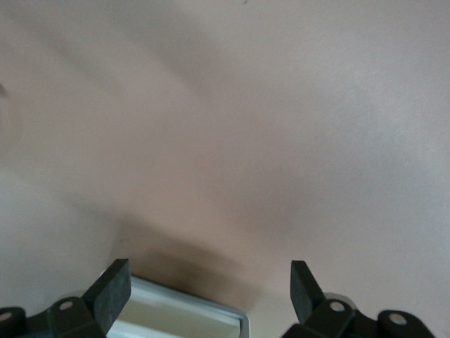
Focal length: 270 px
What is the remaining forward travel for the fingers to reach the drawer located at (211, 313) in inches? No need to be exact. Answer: 12 in
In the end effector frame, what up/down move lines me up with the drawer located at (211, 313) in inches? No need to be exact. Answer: down by 9 in
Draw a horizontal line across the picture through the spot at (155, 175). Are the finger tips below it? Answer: yes
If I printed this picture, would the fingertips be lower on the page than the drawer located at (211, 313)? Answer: no
